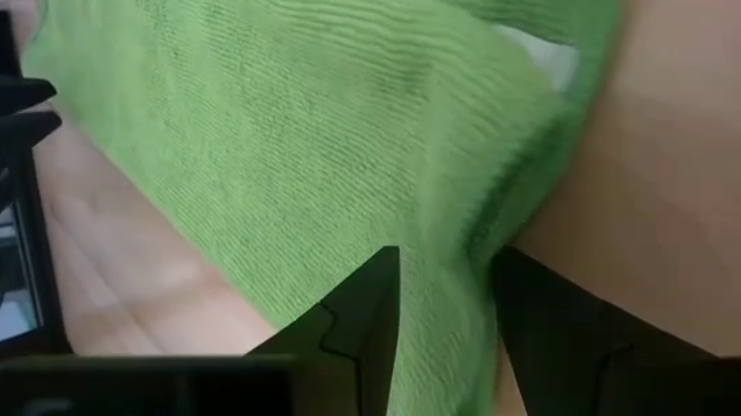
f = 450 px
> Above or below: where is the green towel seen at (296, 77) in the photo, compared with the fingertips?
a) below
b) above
b
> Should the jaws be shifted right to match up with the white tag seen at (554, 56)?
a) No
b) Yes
b
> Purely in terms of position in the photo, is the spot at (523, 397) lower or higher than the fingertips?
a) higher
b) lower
b
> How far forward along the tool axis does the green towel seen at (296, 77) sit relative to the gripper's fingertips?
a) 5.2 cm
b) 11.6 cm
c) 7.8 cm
a
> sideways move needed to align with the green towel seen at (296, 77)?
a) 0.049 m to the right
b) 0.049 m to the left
b
